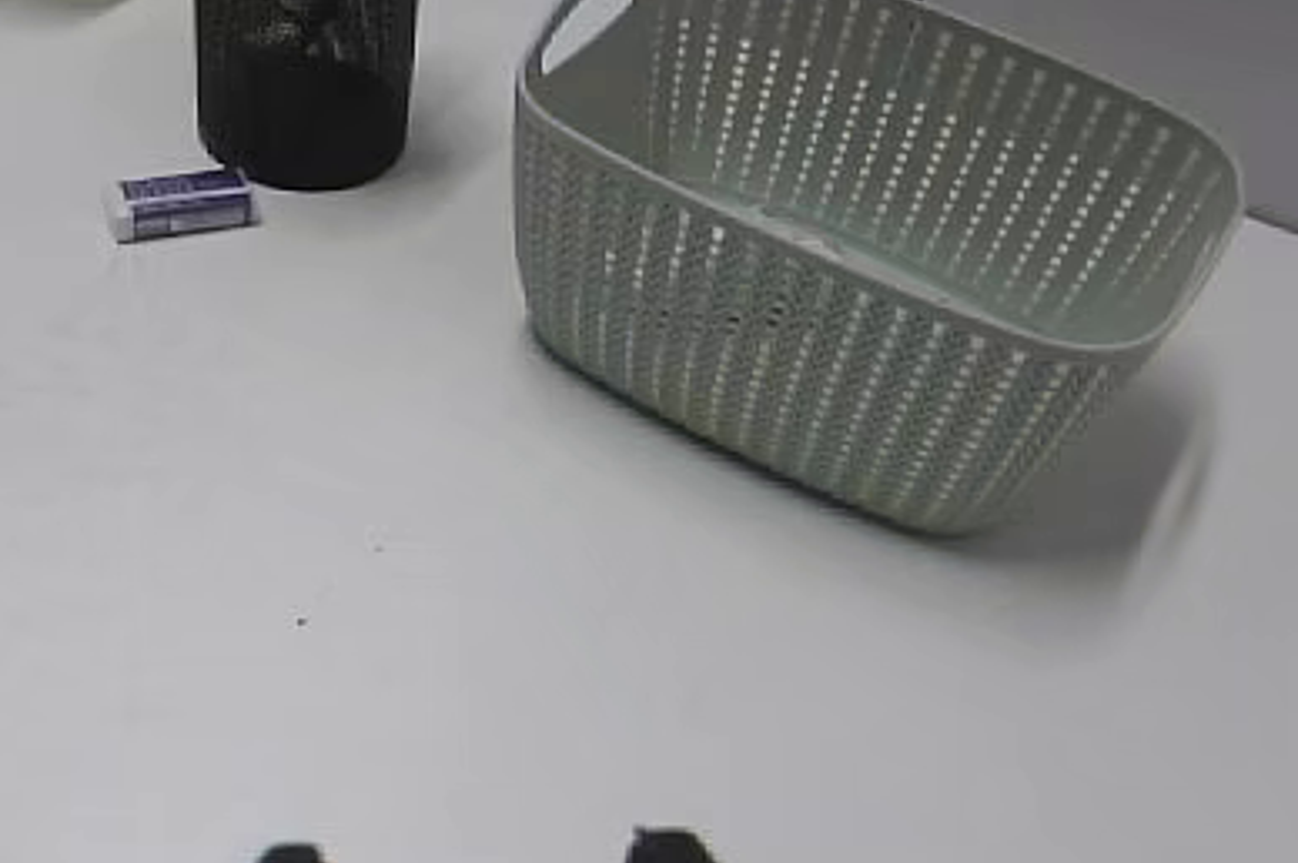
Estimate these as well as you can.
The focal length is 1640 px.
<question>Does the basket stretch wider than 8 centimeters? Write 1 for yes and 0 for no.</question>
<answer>1</answer>
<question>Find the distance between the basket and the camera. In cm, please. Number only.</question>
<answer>58.9</answer>
